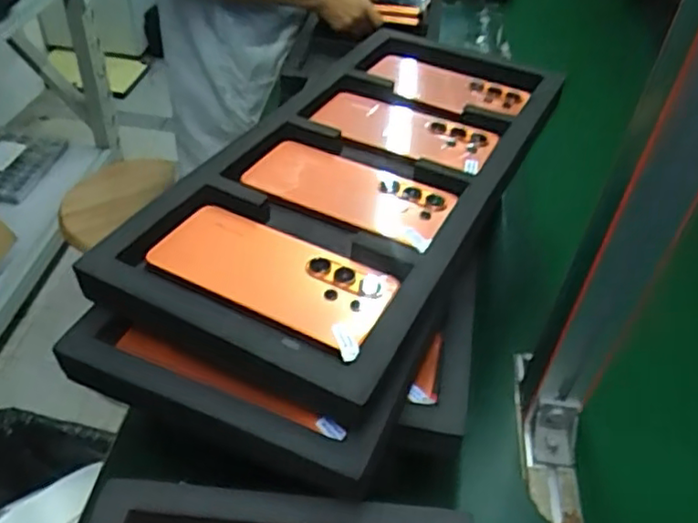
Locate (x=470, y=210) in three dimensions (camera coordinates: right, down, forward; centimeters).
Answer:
(9.5, -4.0, 50.0)

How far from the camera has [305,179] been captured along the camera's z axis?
1.779 ft

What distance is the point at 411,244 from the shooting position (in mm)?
479

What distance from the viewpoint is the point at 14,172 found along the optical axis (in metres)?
1.611

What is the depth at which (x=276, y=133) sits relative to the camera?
1.872 ft

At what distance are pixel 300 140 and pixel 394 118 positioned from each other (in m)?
0.107

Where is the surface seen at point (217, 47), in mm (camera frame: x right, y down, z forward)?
(-203, -331, 989)

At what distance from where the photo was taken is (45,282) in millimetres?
1622

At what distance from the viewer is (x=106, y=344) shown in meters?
0.419

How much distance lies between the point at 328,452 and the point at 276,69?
830 millimetres

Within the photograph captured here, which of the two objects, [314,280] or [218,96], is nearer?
[314,280]

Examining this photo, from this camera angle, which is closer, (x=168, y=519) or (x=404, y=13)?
(x=168, y=519)

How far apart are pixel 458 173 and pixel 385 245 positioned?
0.108m

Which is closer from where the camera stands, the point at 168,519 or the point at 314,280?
the point at 168,519

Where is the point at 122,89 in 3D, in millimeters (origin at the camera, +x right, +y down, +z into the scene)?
(-836, -636, 2367)

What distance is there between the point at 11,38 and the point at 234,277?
1435 millimetres

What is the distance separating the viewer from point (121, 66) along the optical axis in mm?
2300

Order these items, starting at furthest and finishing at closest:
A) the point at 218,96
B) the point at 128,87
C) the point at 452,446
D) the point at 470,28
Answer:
the point at 128,87 > the point at 470,28 > the point at 218,96 > the point at 452,446

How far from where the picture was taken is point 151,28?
212.4 centimetres

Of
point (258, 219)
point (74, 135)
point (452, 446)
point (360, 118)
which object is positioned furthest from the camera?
point (74, 135)

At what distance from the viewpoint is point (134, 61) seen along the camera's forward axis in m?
2.252

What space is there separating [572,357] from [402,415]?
0.176 metres

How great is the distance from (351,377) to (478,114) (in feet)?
1.098
